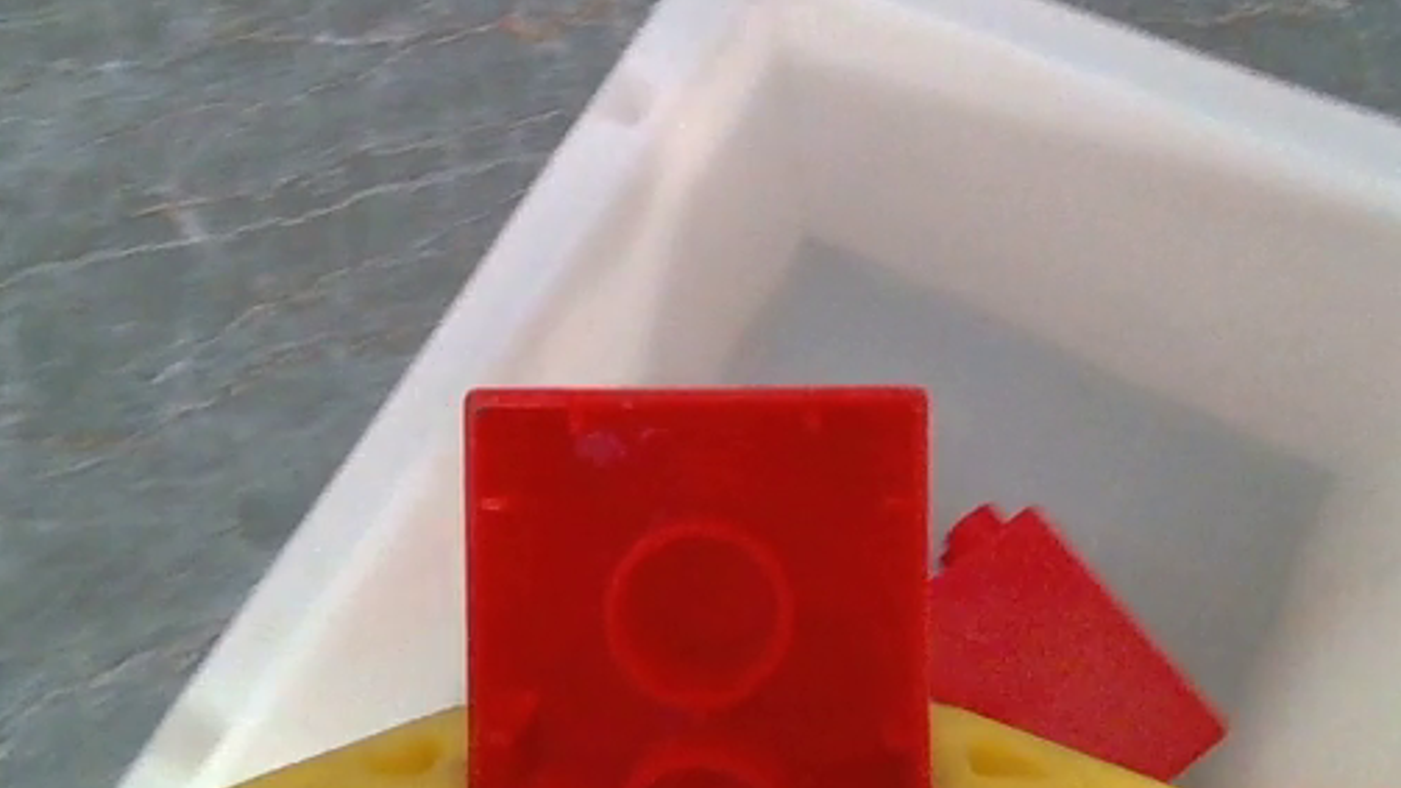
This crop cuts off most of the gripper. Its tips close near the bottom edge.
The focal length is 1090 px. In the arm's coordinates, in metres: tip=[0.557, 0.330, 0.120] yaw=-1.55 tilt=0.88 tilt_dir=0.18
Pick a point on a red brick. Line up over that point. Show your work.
Red brick: pixel (700, 613)
Spot straight below the gripper: (714, 762)
Error right in the image ≈ 0.004 m
Error up in the image ≈ 0.007 m
Image right, in the arm's axes = (cos(yaw), sin(yaw)) = (cos(-1.55), sin(-1.55)) = (0.021, -1.000)
Image up, in the arm's axes = (-sin(yaw), cos(yaw)) = (1.000, 0.021)
Move = error right × image right + error up × image up = 0.004 × (0.021, -1.000) + 0.007 × (1.000, 0.021) = (0.007, -0.004) m
Goal = tip + move = (0.557, 0.330) + (0.007, -0.004) = (0.564, 0.326) m
Distance to move = √(0.007² + (-0.004)²) = 0.008 m
Lined up before moving (within 0.02 m)? 0.008 < 0.02, so yes
